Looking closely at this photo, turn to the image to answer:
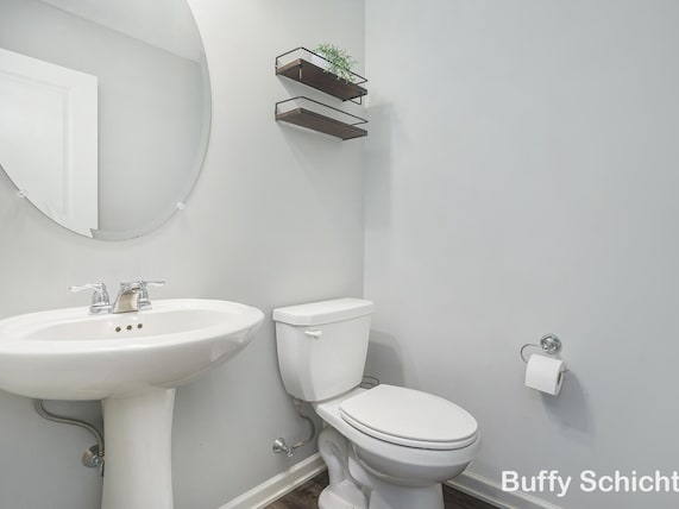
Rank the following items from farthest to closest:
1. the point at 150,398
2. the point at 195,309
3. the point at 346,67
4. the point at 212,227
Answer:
1. the point at 346,67
2. the point at 212,227
3. the point at 195,309
4. the point at 150,398

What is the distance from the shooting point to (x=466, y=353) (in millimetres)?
1599

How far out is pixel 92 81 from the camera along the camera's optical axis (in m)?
1.07

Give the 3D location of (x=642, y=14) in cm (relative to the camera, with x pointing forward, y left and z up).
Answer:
(121, -100, 79)

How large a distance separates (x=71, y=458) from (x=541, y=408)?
155cm

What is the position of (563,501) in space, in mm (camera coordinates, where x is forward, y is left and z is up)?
(1367, -828, -914)

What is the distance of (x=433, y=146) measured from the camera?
1.70m

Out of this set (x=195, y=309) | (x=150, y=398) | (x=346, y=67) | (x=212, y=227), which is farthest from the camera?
(x=346, y=67)

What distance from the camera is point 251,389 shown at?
56.6 inches

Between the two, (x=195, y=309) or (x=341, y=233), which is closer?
(x=195, y=309)

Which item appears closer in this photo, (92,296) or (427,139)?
(92,296)

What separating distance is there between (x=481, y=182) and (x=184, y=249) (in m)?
1.19

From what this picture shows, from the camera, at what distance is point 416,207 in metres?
1.76

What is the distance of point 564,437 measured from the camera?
4.46ft

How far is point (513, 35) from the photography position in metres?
1.47

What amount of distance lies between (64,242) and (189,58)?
0.71m

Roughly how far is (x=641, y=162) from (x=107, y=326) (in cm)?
169

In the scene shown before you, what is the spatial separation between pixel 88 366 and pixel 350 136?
1.41 m

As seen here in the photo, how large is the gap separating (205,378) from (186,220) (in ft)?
1.80

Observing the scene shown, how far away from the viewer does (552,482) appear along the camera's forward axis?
54.7 inches

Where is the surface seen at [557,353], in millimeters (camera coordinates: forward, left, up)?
(1372, -809, -369)

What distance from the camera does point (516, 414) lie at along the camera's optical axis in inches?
58.0

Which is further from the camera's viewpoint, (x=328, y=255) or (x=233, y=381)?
(x=328, y=255)
